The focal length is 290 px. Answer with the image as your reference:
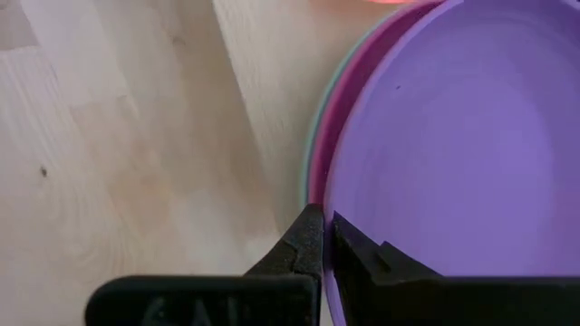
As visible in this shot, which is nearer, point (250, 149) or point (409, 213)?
point (409, 213)

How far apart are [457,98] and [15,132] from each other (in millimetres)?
299

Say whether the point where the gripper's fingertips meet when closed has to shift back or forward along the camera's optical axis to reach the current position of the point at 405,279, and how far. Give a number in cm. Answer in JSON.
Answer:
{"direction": "back", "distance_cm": 5.3}

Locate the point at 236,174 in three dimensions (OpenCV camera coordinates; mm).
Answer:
(-55, 11, 294)

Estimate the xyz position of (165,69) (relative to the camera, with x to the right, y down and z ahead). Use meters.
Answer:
(-0.112, -0.084, 0.258)

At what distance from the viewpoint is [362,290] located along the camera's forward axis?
2.50 inches

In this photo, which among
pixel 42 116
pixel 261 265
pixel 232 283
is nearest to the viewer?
pixel 232 283

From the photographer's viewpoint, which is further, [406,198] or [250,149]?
[250,149]

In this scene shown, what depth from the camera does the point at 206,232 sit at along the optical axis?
287 mm

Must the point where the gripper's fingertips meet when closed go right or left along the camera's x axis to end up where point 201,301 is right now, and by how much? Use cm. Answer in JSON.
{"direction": "left", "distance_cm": 2.2}

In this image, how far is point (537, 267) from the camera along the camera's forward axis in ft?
0.531

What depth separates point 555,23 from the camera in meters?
0.134

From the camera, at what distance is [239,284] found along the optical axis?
3.6 cm

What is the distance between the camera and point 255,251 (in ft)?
1.020

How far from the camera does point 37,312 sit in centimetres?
23.7

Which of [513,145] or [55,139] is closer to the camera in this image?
[513,145]

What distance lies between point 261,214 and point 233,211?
0.030 m

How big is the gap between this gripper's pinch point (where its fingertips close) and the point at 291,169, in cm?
4.9

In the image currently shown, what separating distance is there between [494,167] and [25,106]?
1.049 ft

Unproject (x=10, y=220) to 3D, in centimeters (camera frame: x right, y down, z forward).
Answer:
(-21.6, 4.4, 22.4)

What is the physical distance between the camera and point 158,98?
0.846 feet

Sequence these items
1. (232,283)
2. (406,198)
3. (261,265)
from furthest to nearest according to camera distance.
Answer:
1. (406,198)
2. (261,265)
3. (232,283)

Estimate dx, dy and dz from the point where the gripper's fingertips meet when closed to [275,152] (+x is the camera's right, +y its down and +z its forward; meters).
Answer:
(-0.019, -0.024, 0.042)

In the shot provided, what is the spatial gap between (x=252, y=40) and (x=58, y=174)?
204mm

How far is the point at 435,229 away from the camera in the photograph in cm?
14.3

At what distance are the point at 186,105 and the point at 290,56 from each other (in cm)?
15.4

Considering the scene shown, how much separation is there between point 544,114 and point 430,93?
7.5 cm
